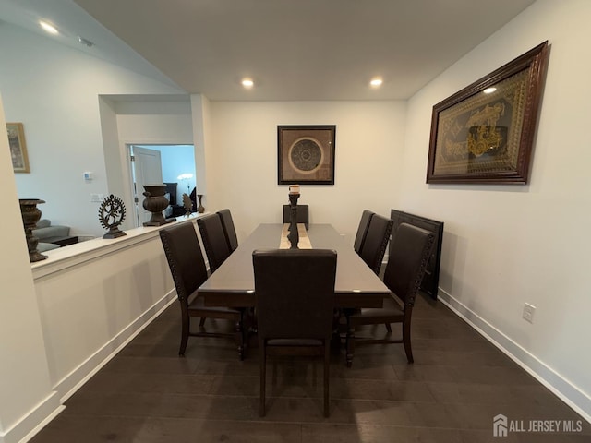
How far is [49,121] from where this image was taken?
3451mm

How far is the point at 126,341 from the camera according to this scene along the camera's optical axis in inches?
74.8

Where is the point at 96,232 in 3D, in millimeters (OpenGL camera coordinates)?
(-3172, -169, -3746)

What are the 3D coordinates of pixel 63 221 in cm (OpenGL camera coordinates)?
(-363, 1, -368)

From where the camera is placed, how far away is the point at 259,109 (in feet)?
11.3

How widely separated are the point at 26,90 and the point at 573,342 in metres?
6.41

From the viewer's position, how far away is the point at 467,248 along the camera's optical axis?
2211mm

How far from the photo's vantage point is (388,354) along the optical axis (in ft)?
5.80

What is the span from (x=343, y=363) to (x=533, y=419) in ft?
3.39

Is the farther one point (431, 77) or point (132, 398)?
point (431, 77)

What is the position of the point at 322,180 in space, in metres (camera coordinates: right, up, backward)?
(0.41, 0.62, -3.57)

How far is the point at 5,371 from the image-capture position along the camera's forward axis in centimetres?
108

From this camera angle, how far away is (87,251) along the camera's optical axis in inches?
60.7

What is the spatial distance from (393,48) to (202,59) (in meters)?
1.79

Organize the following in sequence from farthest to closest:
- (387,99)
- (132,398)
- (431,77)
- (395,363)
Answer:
(387,99), (431,77), (395,363), (132,398)

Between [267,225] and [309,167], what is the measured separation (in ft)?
3.83

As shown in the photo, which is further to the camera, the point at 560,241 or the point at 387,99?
the point at 387,99

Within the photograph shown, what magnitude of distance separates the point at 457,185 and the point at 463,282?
0.96 meters

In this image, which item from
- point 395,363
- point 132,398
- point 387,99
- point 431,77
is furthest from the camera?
point 387,99

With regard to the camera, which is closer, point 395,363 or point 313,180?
point 395,363

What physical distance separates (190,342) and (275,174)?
96.3 inches

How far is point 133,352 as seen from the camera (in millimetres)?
1799

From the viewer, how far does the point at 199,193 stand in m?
3.41
